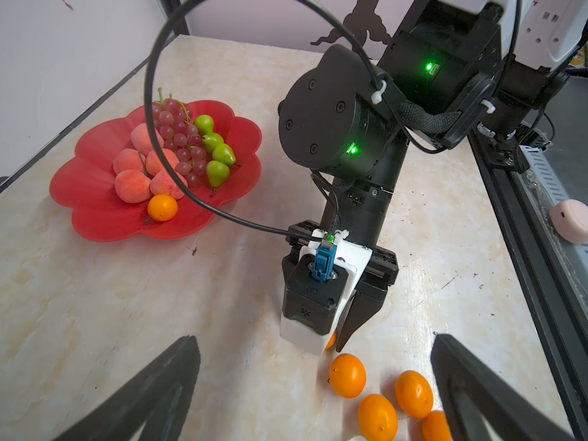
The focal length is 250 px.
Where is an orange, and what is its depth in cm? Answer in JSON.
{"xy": [376, 411], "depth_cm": 20.7}
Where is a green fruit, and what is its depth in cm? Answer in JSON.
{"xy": [205, 123], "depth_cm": 38.5}
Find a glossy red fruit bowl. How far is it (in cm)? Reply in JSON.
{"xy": [107, 219], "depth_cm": 29.3}
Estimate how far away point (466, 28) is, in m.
0.171
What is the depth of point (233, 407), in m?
0.223
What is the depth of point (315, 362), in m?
0.248
